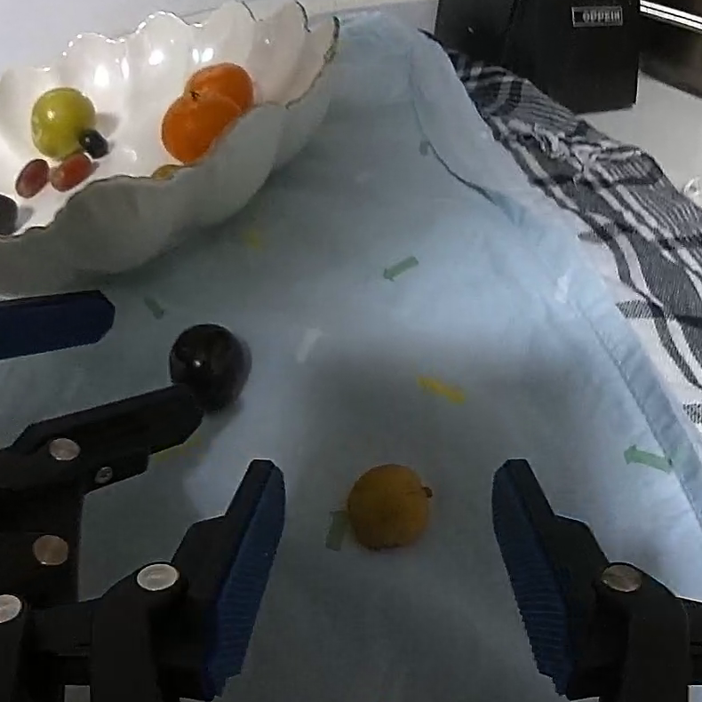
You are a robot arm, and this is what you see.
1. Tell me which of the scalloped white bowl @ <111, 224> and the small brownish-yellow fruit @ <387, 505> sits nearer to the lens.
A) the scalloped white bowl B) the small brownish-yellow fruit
B
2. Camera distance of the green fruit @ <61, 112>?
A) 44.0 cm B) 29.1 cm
B
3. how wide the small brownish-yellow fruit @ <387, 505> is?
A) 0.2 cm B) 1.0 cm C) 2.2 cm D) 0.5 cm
C
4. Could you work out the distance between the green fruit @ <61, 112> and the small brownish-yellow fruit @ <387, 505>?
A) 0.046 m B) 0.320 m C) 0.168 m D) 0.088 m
B
